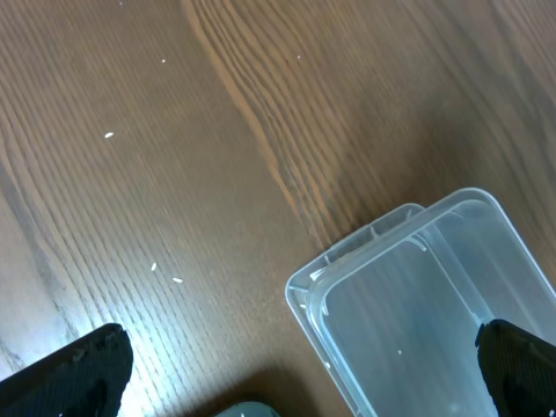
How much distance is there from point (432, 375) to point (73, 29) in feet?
1.39

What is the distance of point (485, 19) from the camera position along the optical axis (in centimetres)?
36.7

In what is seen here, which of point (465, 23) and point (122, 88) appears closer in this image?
point (122, 88)

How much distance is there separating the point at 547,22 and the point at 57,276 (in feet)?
1.71

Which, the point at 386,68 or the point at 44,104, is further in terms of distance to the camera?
the point at 386,68

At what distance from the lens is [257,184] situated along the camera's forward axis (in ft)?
1.05

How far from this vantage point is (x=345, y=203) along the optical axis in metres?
0.33

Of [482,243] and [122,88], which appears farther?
[122,88]

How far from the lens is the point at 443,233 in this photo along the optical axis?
1.040 ft

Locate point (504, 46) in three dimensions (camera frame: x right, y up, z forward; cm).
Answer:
(22.9, 16.4, 36.4)

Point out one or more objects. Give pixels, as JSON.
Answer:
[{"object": "clear tub", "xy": [438, 313]}]

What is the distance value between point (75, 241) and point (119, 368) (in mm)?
243

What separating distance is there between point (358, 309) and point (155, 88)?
0.833 ft

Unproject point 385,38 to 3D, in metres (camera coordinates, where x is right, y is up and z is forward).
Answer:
(0.103, 0.162, 0.353)

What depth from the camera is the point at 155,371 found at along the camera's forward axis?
0.29m

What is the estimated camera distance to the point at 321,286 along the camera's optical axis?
30.7cm

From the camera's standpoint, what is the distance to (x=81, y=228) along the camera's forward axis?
306 mm

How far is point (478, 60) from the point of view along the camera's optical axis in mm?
358
